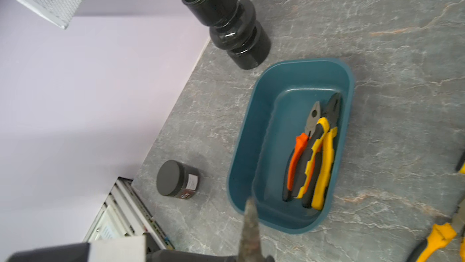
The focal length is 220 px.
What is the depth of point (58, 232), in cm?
59.1
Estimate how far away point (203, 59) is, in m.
0.60
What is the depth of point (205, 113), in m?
0.54
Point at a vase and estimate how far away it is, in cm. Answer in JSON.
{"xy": [225, 11], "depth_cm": 38.5}
